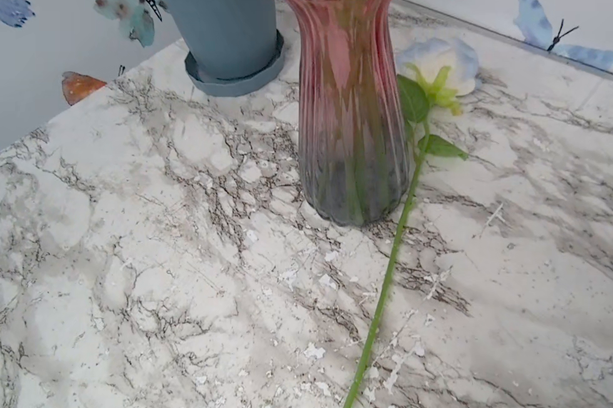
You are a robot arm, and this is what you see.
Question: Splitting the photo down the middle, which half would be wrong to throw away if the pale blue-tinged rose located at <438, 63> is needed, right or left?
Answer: Right

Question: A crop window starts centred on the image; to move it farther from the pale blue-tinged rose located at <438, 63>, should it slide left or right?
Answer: Left

